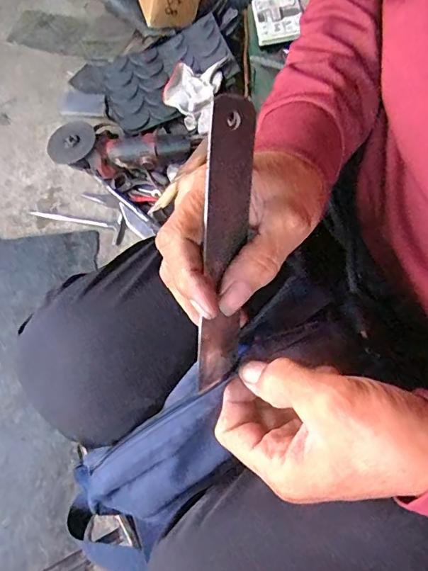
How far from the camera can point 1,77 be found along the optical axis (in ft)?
3.192

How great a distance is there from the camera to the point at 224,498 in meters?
0.322

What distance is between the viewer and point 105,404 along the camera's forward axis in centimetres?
30.4

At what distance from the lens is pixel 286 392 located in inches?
9.28

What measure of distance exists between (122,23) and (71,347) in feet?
2.788

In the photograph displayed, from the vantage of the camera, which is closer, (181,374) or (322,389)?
(322,389)

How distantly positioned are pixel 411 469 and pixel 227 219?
15.2 centimetres

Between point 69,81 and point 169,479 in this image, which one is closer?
point 169,479

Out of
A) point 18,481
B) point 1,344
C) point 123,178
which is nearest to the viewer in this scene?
point 18,481

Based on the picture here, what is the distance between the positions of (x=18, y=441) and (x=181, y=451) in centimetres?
49.2

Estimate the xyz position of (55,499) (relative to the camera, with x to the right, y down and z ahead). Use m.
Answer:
(-0.232, 0.313, 0.662)

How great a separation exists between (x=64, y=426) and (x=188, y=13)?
0.853 metres

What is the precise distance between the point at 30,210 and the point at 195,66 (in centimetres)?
41.9

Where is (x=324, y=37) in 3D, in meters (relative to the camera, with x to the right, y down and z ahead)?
(0.079, -0.177, 0.323)

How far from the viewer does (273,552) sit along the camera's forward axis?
276mm

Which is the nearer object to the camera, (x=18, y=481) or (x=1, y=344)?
(x=18, y=481)

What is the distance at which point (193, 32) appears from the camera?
2.860ft

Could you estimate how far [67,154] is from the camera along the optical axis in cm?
81.5

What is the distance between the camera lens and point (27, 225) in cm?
85.9

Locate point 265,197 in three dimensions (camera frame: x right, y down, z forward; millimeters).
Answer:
(29, -50, 253)

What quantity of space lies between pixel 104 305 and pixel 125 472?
12.3 centimetres

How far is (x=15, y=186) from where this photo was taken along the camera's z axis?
35.17 inches

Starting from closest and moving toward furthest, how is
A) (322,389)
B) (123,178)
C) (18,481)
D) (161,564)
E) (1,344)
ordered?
(322,389), (161,564), (18,481), (1,344), (123,178)
